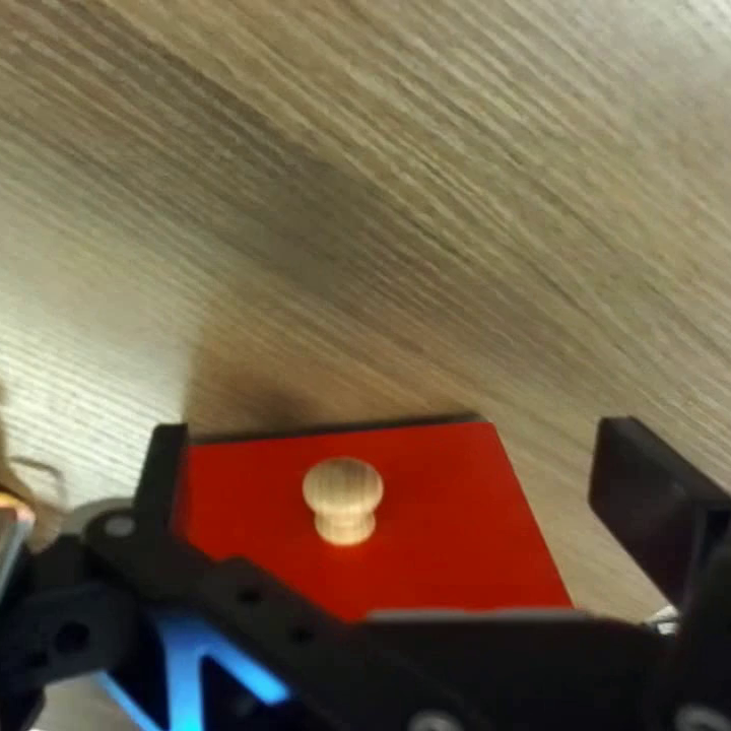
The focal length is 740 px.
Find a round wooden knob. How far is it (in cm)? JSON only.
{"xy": [343, 480], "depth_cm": 22.3}
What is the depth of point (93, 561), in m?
0.11
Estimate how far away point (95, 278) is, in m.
0.24
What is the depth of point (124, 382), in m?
0.27
